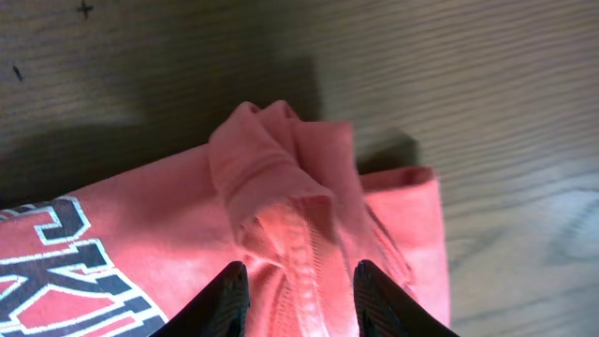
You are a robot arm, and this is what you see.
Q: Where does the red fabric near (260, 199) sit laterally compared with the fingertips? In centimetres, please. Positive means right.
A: -1.4
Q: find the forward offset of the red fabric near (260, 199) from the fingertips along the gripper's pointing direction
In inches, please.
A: 0.9
